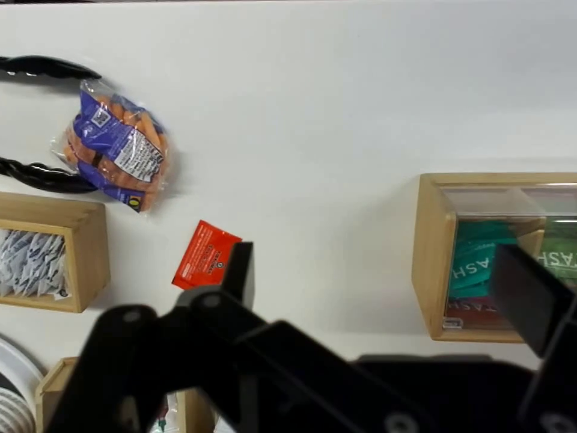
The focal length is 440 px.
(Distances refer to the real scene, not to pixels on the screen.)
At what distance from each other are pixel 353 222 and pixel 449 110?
13.1cm

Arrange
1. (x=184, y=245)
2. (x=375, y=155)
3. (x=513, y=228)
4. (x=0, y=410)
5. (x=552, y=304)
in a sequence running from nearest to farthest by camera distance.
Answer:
(x=552, y=304), (x=513, y=228), (x=375, y=155), (x=184, y=245), (x=0, y=410)

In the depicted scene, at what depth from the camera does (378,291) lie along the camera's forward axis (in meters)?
0.450

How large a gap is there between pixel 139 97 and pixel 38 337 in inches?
12.35

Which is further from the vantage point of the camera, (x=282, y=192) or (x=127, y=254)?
(x=127, y=254)

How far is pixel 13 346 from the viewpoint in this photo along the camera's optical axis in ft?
1.648

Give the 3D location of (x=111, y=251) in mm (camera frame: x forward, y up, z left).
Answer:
(457, -36, 183)

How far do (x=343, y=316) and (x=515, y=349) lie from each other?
0.183m

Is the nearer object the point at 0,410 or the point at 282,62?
the point at 282,62

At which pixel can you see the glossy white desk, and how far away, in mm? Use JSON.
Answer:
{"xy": [309, 108], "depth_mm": 386}

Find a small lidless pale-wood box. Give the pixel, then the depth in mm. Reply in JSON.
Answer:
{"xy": [92, 259], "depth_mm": 424}

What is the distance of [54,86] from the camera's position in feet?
1.293

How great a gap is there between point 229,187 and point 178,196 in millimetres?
52

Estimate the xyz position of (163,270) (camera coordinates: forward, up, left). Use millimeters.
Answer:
(461, -57, 131)

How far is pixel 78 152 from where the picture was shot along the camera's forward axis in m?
0.382

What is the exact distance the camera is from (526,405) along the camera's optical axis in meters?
0.074

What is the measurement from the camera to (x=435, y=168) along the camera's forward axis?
1.307 feet

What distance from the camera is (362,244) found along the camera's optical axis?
43.1 centimetres

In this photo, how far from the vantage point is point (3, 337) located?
0.512m
